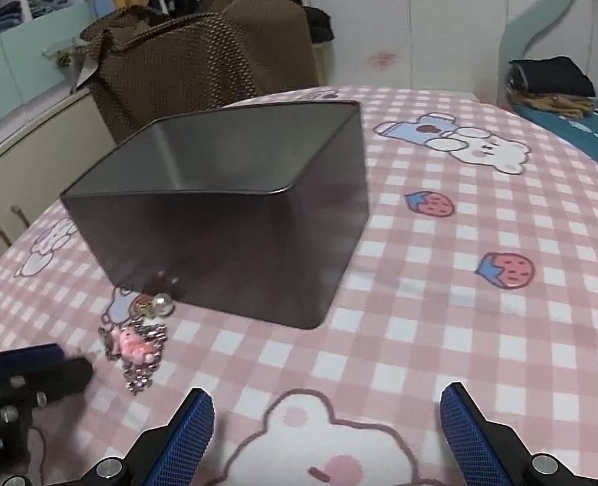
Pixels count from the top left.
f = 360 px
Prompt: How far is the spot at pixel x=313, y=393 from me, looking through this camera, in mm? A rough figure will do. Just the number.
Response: 131

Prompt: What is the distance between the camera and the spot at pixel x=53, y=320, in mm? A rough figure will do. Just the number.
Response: 197

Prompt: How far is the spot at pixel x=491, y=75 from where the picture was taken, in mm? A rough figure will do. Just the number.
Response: 1298

